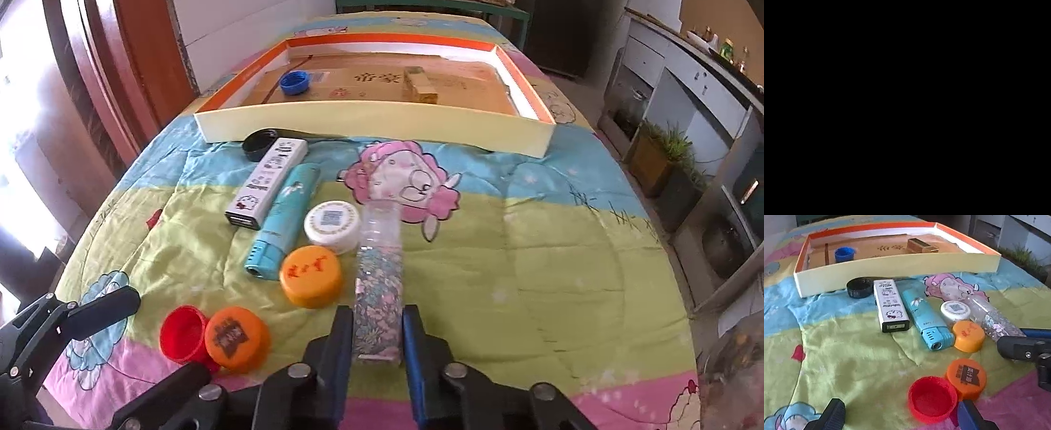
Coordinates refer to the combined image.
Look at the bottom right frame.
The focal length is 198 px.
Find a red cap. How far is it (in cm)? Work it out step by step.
Pixel: (932, 400)
Opposite edges: (907, 400), (958, 400)
Apparent span = 958 - 907 = 51 px
True span: about 3.1 cm
Distance from the camera = focal length * true span / apparent span = 198 * 3.1 / 51 = 12.0 cm
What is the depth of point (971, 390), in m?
0.118
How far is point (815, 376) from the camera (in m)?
0.135
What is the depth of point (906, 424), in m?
0.114
